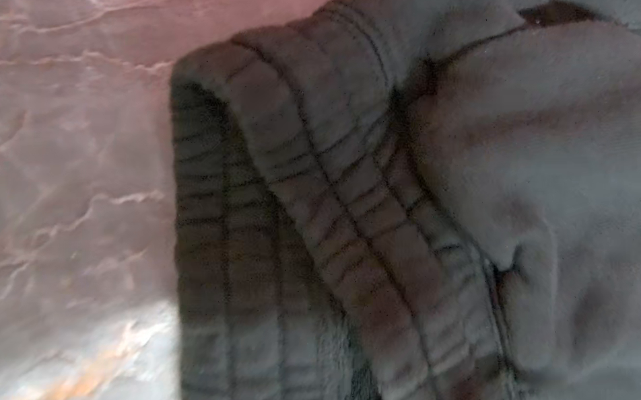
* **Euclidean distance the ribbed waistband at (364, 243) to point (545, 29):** 9 cm
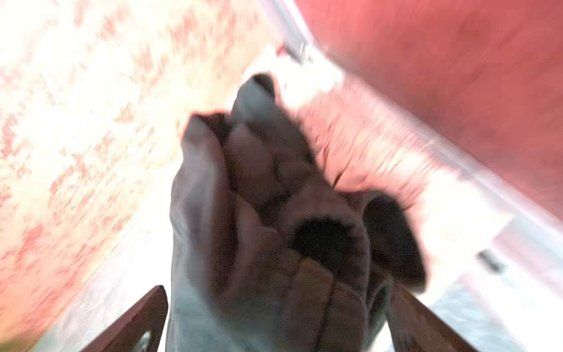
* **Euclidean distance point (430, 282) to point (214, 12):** 36 cm
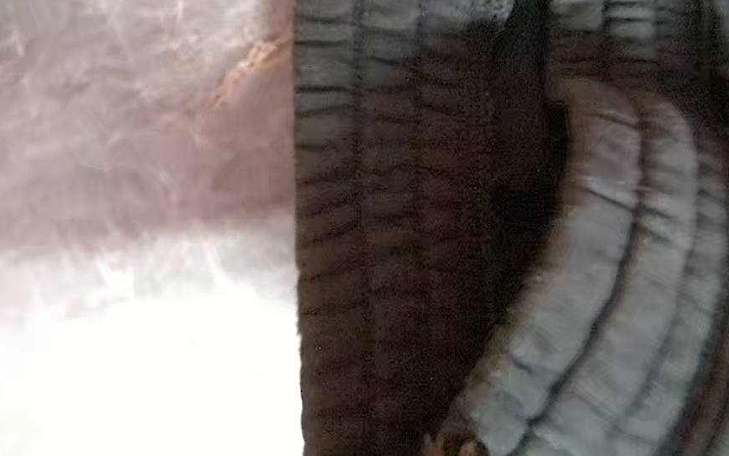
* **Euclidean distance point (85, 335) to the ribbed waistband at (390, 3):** 10 cm
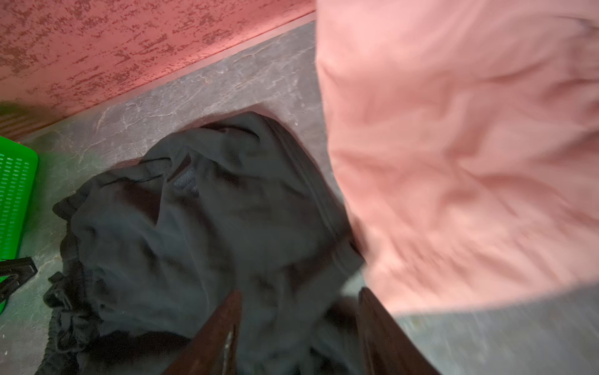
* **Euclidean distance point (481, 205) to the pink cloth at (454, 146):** 5 cm
